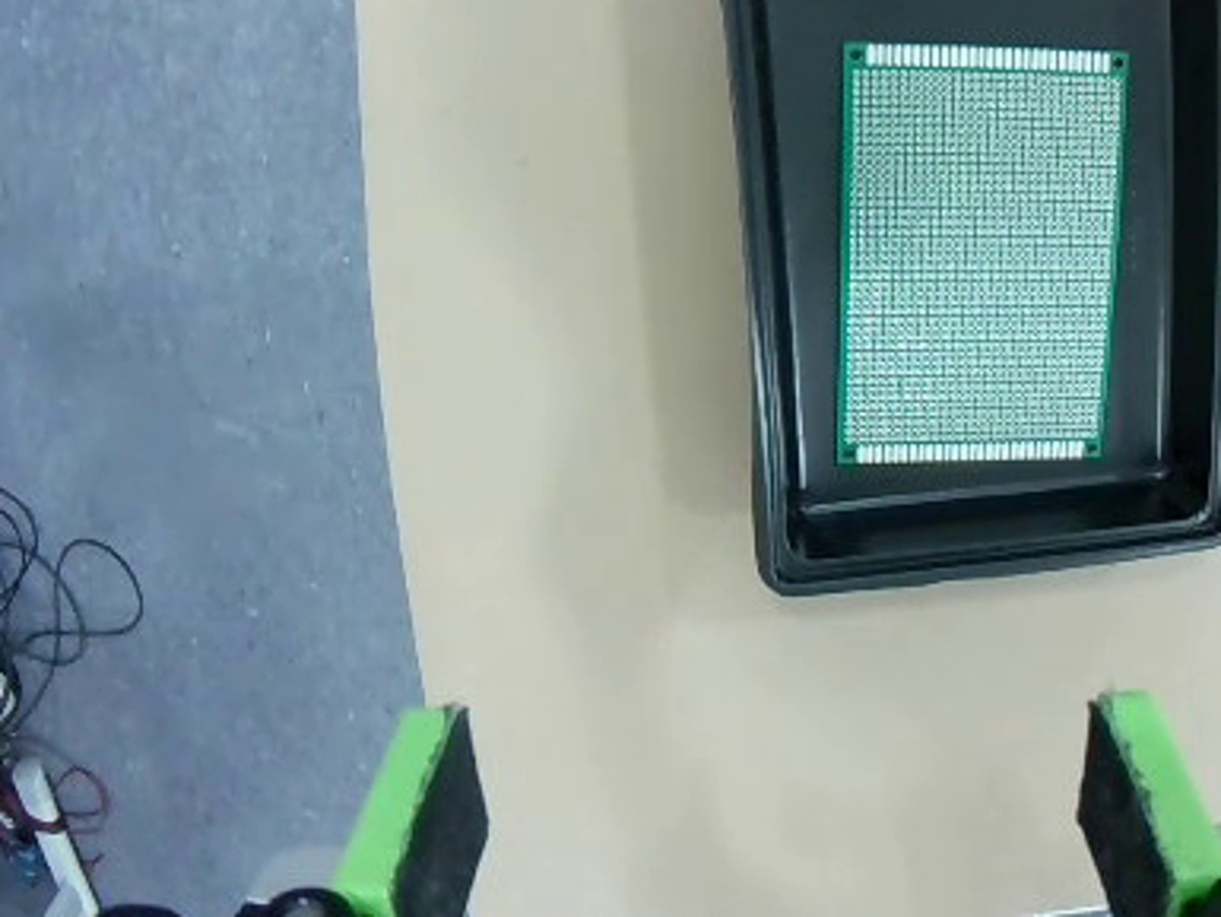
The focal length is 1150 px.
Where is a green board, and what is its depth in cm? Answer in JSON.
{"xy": [981, 150], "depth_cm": 30.6}
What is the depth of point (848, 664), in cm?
35.3
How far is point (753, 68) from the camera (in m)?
0.268
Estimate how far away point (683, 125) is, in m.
0.301
